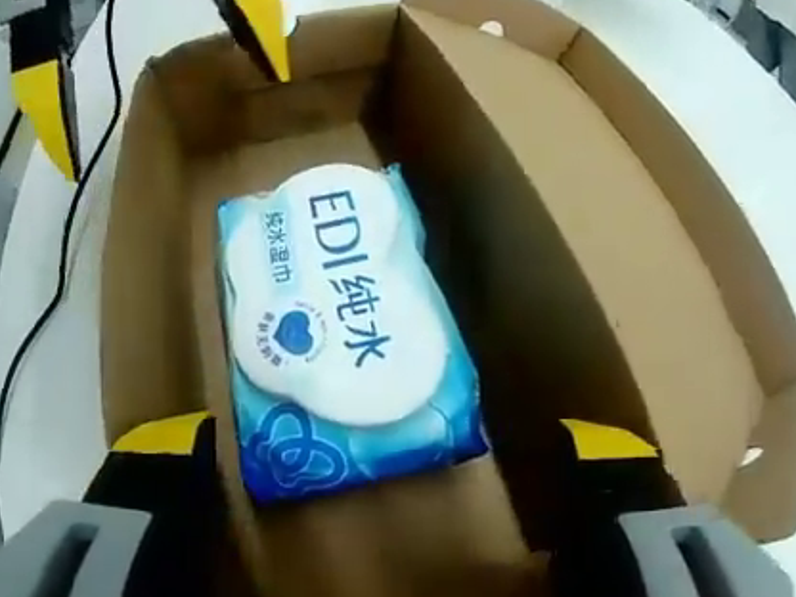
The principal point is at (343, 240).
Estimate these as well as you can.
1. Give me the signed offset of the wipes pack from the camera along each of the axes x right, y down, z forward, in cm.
(-0.7, 3.9, 12.8)
